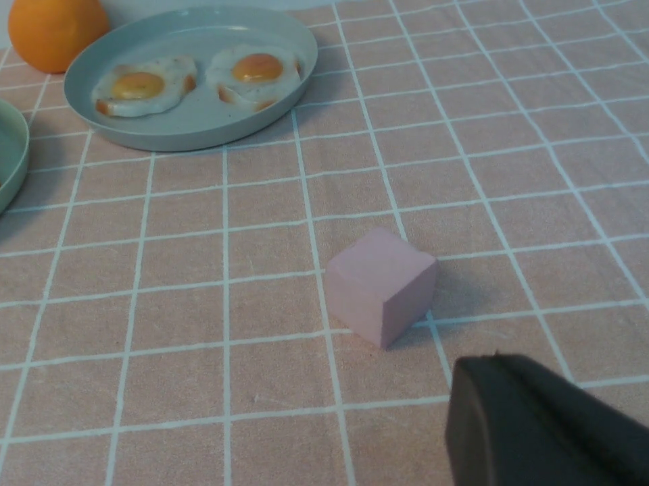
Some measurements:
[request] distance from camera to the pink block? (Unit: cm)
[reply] 26.4 centimetres.
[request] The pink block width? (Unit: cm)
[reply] 5.1 centimetres.
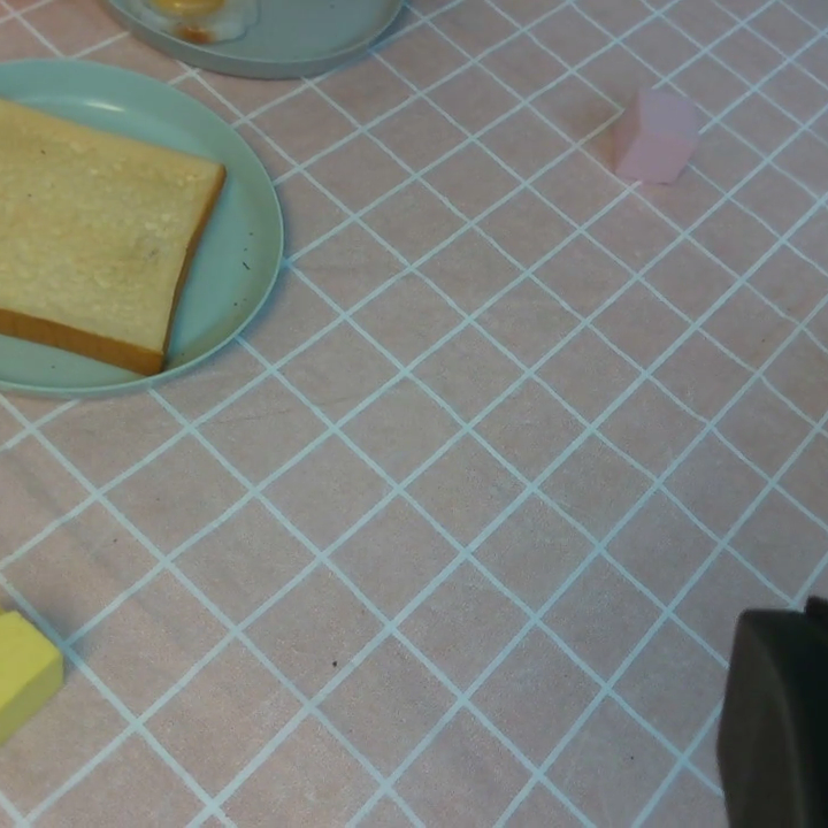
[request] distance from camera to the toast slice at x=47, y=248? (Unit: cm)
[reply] 46.2 centimetres.
